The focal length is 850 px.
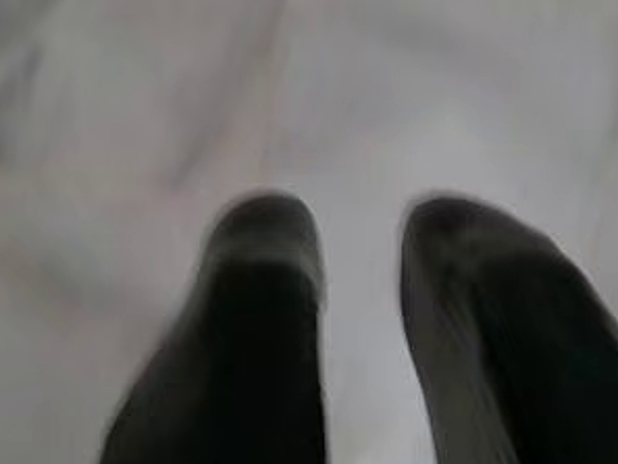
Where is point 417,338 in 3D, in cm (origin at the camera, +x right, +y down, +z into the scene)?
(1.1, 1.1, 9.2)

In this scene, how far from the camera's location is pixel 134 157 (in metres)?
0.702

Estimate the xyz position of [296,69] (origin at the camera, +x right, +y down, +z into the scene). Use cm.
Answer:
(-1.1, -13.9, 71.5)

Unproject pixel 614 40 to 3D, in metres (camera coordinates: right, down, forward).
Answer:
(0.253, -0.160, 0.710)

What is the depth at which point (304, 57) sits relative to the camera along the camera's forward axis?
720mm

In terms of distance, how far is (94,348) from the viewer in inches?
26.40

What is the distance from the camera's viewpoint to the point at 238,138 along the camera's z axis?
2.292ft

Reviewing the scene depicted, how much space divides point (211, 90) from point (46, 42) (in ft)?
0.546

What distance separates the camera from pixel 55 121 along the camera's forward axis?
0.719 metres

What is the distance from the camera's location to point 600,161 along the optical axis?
2.218 ft

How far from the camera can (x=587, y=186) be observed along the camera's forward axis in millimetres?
671

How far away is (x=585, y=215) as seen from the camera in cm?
66.6

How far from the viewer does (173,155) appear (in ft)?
2.293
